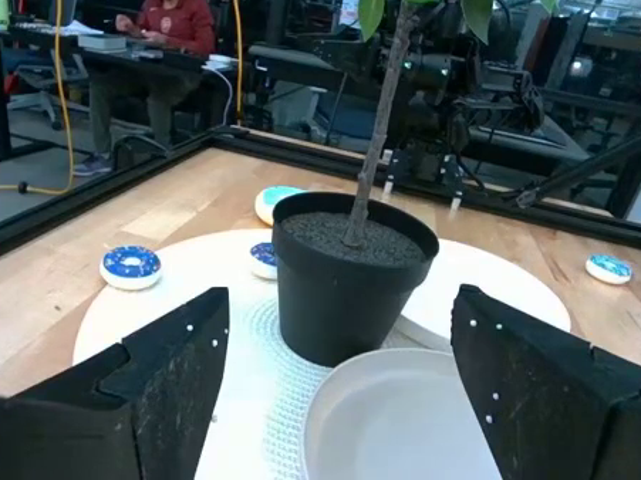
Suppose the picture is rotated 270 degrees counterclockwise. Is the blue-iced donut at column 131, row 264 then in the bottom or top half?
A: top
B: bottom
Answer: A
Seen from the wrist camera, if a straight sideways move brings the gripper against the blue-iced donut at column 131, row 264, which side of the blue-iced donut at column 131, row 264, right or left, gets touched?
A: left
B: right
Answer: B
